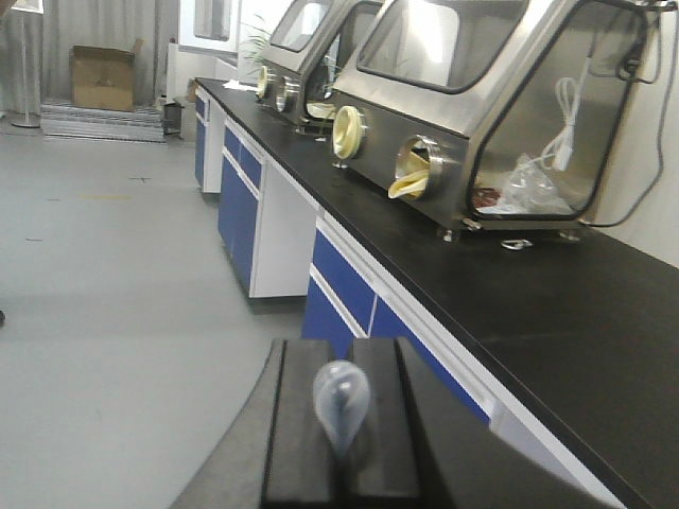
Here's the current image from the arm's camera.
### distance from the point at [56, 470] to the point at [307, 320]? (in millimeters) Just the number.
719

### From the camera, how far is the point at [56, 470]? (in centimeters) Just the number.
131.1

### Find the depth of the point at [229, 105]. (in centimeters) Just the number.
250.9

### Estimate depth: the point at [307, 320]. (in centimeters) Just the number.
144.7

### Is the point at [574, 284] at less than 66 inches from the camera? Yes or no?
yes

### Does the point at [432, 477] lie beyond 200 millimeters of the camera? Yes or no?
no

